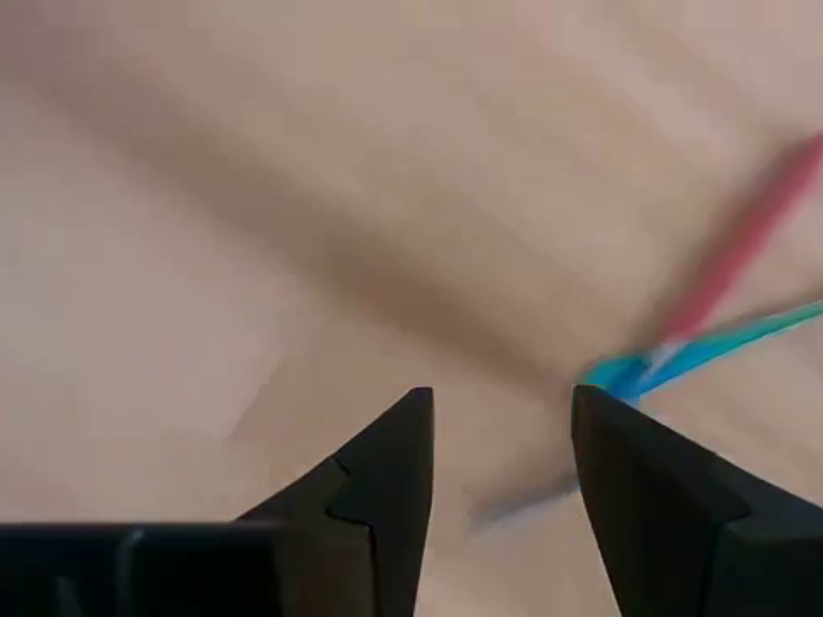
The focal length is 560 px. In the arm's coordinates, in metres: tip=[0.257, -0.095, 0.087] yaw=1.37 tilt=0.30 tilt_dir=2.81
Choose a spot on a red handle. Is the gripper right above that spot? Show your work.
Red handle: at (798, 180)
Going straight down, the gripper lands at: (475, 346)
Offset right in the image ≈ 0.122 m
Offset up in the image ≈ 0.063 m
Image right, in the arm's axes = (cos(yaw), sin(yaw)) = (cos(1.37), sin(1.37)) = (0.199, 0.980)
Image up, in the arm's axes = (-sin(yaw), cos(yaw)) = (-0.980, 0.199)
Move = offset right · image right + offset up · image up = 0.122 · (0.199, 0.980) + 0.063 · (-0.980, 0.199) = (-0.037, 0.132) m
Target = tip + move = (0.257, -0.095) + (-0.037, 0.132) = (0.220, 0.037) m
Length of the move = √((-0.037)² + 0.132²) = 0.137 m
Lined up (within 0.02 m)? 0.137 ≥ 0.02, so no
